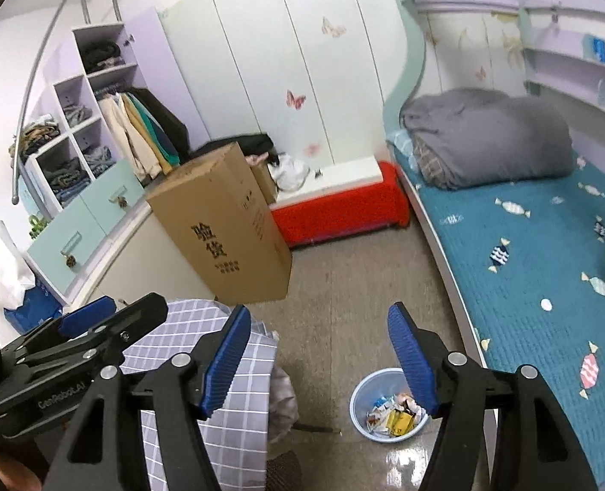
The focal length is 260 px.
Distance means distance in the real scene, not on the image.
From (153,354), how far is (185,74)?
163.1 cm

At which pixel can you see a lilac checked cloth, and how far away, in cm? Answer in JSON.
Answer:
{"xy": [249, 393], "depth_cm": 37.7}

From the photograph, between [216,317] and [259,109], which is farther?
[259,109]

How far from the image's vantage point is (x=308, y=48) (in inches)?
47.83

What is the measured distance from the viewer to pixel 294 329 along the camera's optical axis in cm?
129.6

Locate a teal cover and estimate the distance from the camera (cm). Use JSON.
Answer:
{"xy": [545, 267], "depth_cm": 57.0}

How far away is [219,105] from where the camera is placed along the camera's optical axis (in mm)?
1470

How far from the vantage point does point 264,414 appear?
0.34 metres

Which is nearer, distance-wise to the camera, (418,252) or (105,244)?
(105,244)

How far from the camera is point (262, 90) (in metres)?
1.40

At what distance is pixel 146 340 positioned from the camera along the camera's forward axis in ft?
1.81

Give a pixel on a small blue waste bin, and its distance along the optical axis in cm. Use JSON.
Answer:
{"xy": [385, 406], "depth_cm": 77.6}

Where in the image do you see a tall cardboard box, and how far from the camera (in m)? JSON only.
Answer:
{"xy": [224, 225], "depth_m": 1.193}

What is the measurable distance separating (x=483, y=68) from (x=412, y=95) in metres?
0.56

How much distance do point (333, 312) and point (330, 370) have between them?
319 mm

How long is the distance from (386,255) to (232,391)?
4.081ft

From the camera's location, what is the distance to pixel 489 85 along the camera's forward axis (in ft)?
3.78

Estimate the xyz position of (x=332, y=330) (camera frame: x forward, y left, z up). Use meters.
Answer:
(1.218, -0.140, -0.410)

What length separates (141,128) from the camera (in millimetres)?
1128

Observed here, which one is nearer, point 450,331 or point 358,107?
point 450,331

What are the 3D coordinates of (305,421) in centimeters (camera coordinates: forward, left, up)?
(90.6, -0.3, -72.1)
